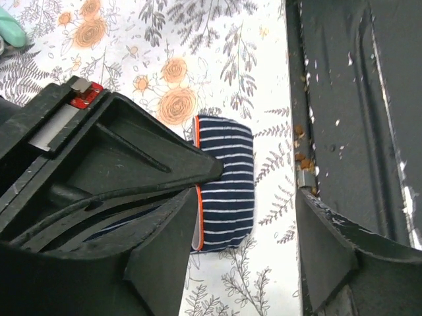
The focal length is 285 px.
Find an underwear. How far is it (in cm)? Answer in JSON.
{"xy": [229, 181], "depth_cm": 19.4}
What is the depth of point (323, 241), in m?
0.093
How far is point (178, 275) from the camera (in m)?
0.110
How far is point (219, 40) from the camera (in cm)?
28.5
